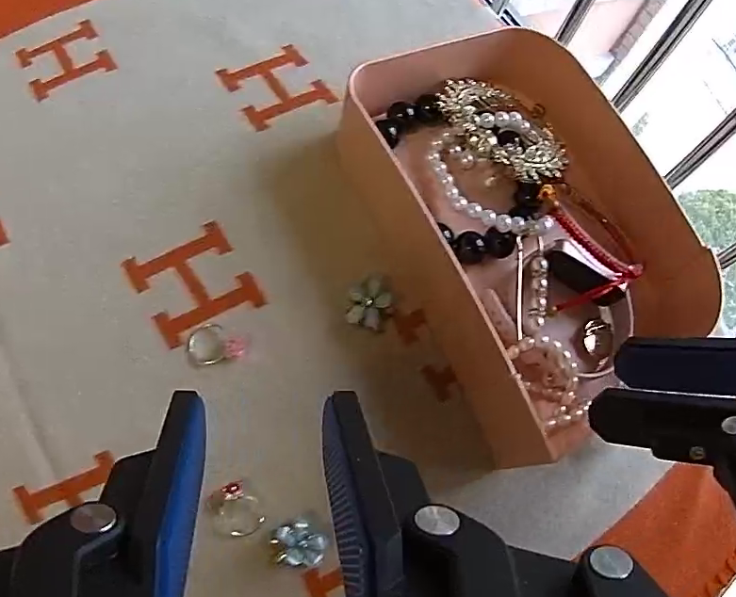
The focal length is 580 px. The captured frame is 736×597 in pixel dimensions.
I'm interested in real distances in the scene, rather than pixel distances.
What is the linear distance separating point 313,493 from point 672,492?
0.182m

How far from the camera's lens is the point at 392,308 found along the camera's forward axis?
0.251 metres

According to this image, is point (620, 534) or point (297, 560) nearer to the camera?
point (297, 560)

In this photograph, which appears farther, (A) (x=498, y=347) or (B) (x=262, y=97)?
(B) (x=262, y=97)

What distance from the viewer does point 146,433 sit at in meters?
0.213

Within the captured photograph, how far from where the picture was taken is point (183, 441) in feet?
0.321

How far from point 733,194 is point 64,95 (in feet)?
4.690

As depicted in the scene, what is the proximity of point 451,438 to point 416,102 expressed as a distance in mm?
159

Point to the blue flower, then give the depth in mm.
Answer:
[300, 542], 209 mm

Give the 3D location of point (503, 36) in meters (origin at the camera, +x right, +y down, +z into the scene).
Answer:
(0.073, -0.129, 0.267)

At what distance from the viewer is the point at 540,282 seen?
0.245 metres

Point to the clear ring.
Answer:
[236, 512]

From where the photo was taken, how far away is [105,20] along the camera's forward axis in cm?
27.1

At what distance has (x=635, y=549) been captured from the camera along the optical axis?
0.242 metres

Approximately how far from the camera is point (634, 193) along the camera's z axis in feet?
0.886

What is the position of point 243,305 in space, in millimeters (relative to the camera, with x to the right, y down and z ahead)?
(-52, 3, 239)

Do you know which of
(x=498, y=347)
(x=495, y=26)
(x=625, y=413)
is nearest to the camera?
(x=625, y=413)

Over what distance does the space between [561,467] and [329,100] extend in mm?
209

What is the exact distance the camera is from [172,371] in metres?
0.224
